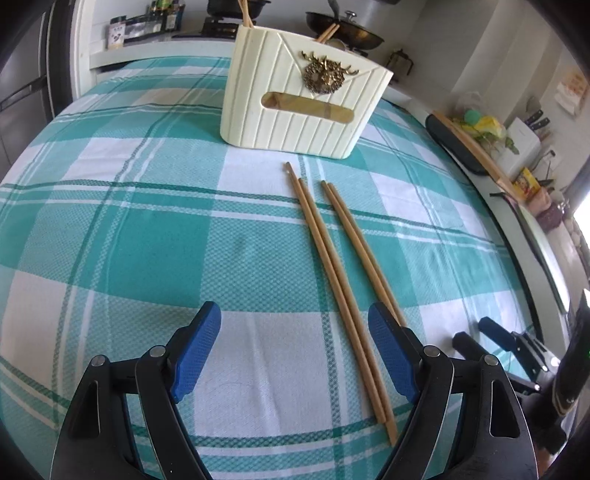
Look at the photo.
**What's the spatial distance between the spot at column 417, row 135 and the spot at column 288, row 130?
Options: 44.2 centimeters | 15.0 centimeters | 25.8 centimeters**
44.2 centimeters

**Who's closer to the camera, the spot at column 465, row 274 or the spot at column 417, row 135?
Options: the spot at column 417, row 135 | the spot at column 465, row 274**
the spot at column 465, row 274

**Which is the more distant of the spot at column 288, row 130 and the spot at column 260, row 355?
Options: the spot at column 288, row 130 | the spot at column 260, row 355**
the spot at column 288, row 130

**Tell me if the spot at column 346, row 245 is nearer to the camera than 38 centimeters.
Options: No | Yes**
Yes

